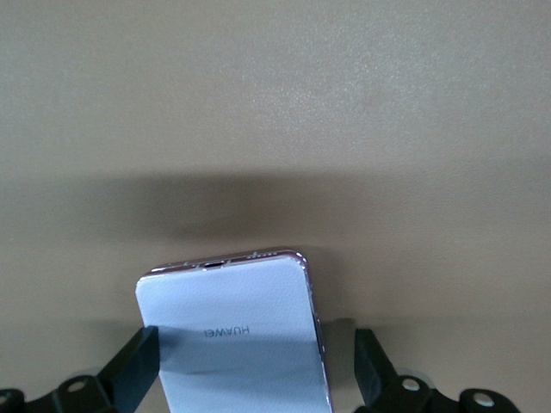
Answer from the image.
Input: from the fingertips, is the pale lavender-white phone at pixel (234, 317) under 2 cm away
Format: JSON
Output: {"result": false}
